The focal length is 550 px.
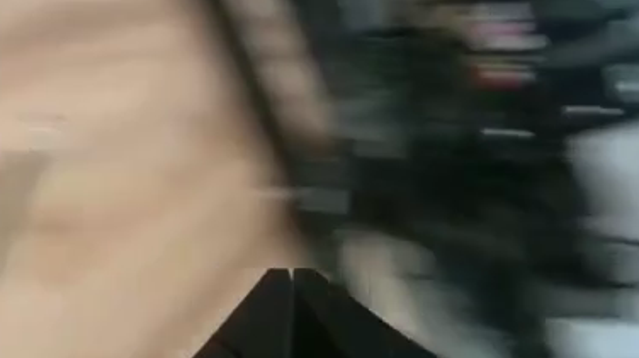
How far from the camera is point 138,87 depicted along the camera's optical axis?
0.460 meters

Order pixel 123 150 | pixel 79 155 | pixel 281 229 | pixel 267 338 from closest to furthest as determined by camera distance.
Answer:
pixel 267 338, pixel 79 155, pixel 123 150, pixel 281 229

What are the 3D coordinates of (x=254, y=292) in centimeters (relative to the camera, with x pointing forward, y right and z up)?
(9.0, -1.1, -1.9)

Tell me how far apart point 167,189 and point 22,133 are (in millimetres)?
138

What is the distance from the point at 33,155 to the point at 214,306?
0.677ft

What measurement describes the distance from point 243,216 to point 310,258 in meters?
0.128

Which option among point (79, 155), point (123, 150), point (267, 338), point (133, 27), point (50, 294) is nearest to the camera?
point (267, 338)

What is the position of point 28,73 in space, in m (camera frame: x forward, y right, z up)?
(0.363, -0.203, 0.074)

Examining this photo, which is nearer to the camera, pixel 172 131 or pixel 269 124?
pixel 172 131

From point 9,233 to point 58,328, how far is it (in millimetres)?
69

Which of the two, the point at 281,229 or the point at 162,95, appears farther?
the point at 281,229

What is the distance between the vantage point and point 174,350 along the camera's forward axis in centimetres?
41.9

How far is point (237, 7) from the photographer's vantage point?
2.049 feet

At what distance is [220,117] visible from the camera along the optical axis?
556 mm

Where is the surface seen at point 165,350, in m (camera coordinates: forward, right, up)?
(0.412, -0.120, -0.133)

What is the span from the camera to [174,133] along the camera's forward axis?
19.17 inches

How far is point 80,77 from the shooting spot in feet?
1.331

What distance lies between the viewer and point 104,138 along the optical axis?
0.411 metres

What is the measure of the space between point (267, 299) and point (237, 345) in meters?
0.019

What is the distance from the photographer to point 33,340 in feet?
1.038

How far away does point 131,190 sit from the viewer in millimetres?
424

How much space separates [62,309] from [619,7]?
3.550 m

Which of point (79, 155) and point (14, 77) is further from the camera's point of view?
point (79, 155)
